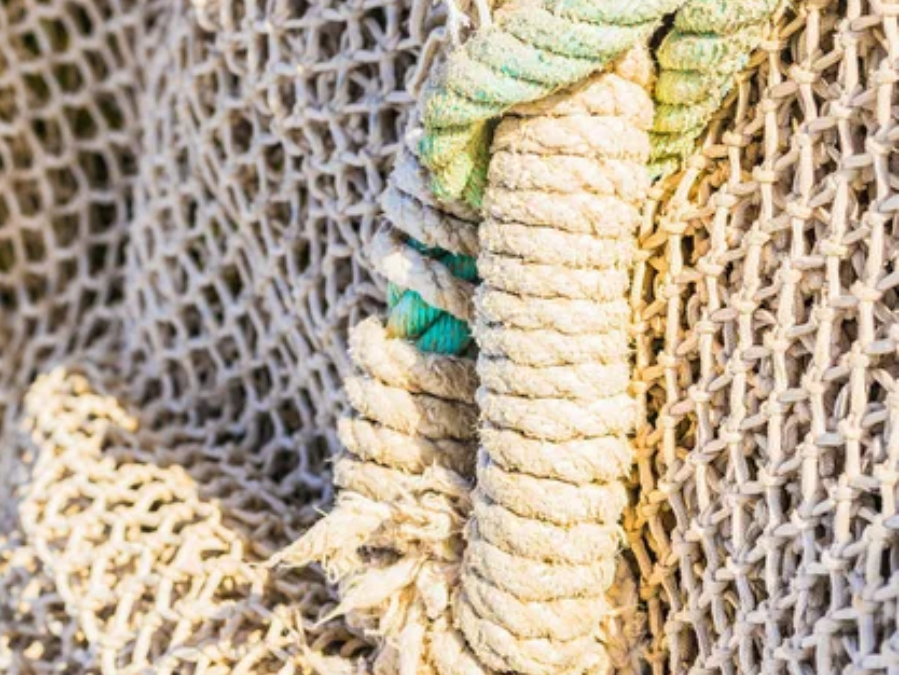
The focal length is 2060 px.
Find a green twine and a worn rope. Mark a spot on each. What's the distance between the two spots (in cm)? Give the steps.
Green twine: at (432, 318), depth ≈ 65.4 cm
Worn rope: at (537, 466), depth ≈ 61.3 cm
Offset in the image plane ≈ 5.3 cm
Depth offset = 65.4 − 61.3 = 4.1 cm
Straight-line distance = √(offset in the image plane² + depth offset²) = √(5.3² + 4.1²) = 6.7 cm
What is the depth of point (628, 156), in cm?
60.4
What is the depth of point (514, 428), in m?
0.614
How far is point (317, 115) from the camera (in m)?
0.722
